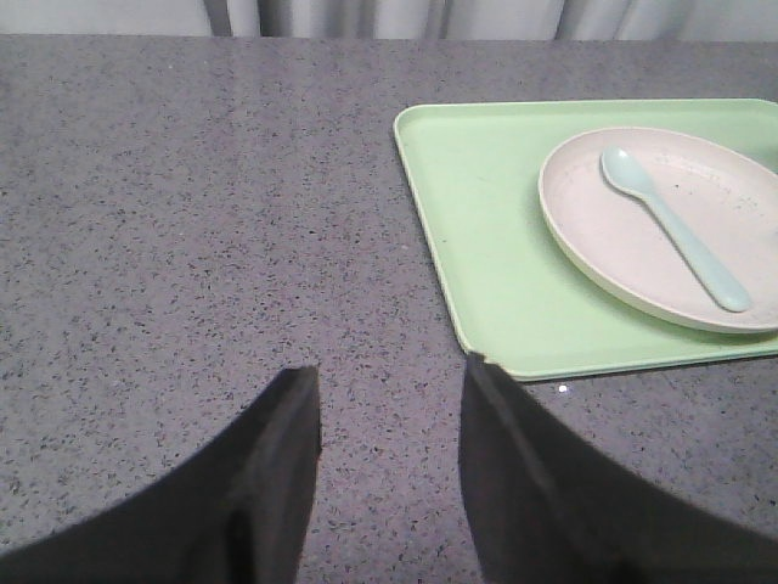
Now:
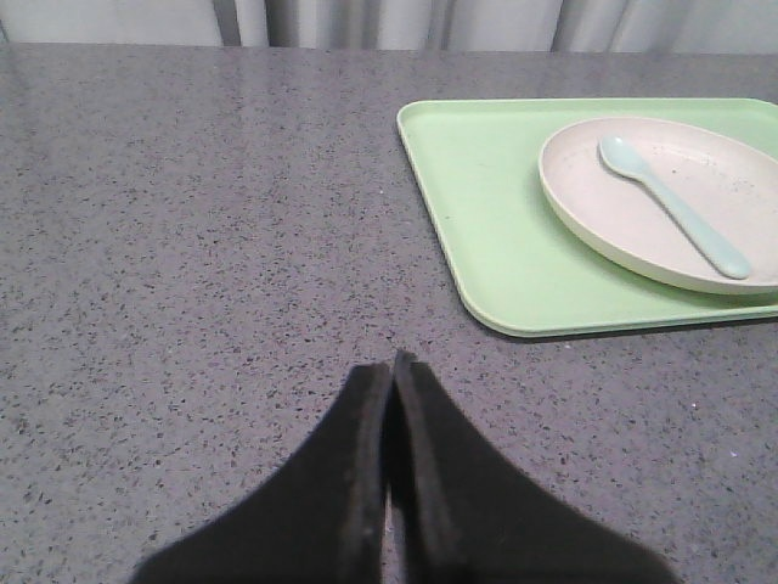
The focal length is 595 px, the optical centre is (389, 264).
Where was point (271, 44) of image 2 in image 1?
[263, 33]
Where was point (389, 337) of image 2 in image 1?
[384, 379]
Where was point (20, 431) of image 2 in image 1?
[13, 490]
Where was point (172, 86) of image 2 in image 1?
[159, 86]
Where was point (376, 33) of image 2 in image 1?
[373, 18]
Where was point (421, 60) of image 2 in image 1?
[419, 51]
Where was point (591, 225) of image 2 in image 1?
[590, 250]
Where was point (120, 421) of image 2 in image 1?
[114, 478]
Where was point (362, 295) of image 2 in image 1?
[357, 331]
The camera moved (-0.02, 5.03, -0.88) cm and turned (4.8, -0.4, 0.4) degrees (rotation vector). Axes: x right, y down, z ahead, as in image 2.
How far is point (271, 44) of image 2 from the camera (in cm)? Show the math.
Same point in image 1: (263, 33)
Lens distortion: small
Corrected for the turn = (263, 33) rotated by (-4.8, 0.4, -0.4) degrees = (269, 90)
Shift in y = 90 − 44 = 46 px
Pixels from centre = 90 − 264 = -174 px
Depth = (focal length × move down − pixels from centre × move ahead) ÷ shift = (595 × 5.03 − (-174) × (-0.88)) ÷ 46 = (2992.85 − 153.12) ÷ 46 = 2839.73 ÷ 46 = 61.7 cm
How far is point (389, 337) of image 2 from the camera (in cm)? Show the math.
Same point in image 1: (384, 379)
Lens distortion: small
Corrected for the turn = (384, 379) rotated by (-4.8, 0.4, -0.4) degrees = (389, 432)
Shift in y = 432 − 337 = 95 px
Pixels from centre = 432 − 264 = 168 px
Depth = (focal length × move down − pixels from centre × move ahead) ÷ shift = (595 × 5.03 − 168 × (-0.88)) ÷ 95 = (2992.85 − (-147.84)) ÷ 95 = 3140.69 ÷ 95 = 33.1 cm
